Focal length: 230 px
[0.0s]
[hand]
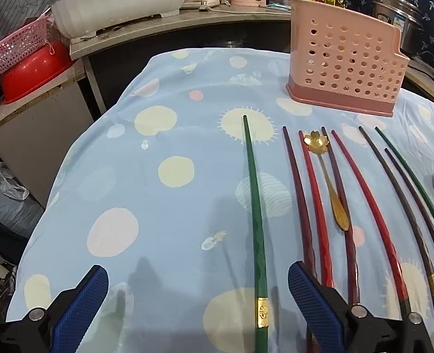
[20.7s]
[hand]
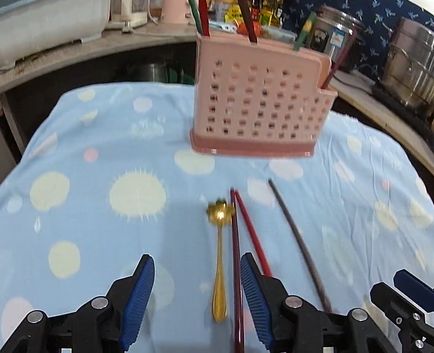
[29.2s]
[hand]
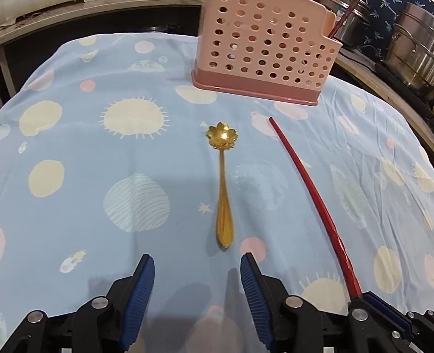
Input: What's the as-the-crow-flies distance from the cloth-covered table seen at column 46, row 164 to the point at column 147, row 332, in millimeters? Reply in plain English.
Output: It's about 154 millimeters.
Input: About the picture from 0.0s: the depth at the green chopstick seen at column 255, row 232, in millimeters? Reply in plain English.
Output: The green chopstick seen at column 255, row 232 sits about 168 millimeters away.
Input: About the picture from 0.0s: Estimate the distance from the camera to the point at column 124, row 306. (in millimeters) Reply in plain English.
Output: About 127 millimeters from the camera.
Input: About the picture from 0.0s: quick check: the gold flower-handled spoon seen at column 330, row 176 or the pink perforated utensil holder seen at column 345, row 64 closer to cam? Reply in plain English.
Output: That's the gold flower-handled spoon.
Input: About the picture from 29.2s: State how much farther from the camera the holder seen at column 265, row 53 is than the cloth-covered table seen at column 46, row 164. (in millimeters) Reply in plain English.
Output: The gap is 94 millimeters.
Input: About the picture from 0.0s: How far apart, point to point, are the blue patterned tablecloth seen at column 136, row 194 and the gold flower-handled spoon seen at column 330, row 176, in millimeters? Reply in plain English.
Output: Somewhere around 183 millimeters.
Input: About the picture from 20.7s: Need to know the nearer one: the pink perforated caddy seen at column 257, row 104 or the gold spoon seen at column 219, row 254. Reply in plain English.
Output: Pretty sure it's the gold spoon.
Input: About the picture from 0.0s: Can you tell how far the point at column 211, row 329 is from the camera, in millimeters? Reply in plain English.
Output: Roughly 121 millimeters.
